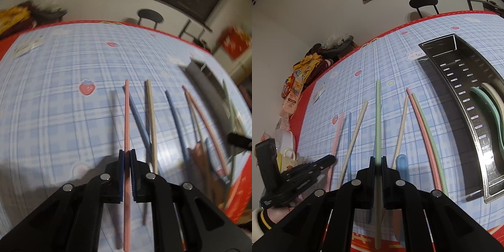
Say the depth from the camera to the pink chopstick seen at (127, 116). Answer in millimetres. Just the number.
145
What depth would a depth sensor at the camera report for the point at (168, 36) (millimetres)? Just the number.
404
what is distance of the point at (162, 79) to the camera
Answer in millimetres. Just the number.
229
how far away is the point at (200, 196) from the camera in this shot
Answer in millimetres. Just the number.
53
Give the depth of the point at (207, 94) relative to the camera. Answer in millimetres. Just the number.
247
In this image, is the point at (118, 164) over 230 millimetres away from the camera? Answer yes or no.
no
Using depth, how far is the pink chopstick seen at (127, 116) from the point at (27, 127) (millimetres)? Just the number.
136
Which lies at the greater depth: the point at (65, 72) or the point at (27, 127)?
point at (65, 72)
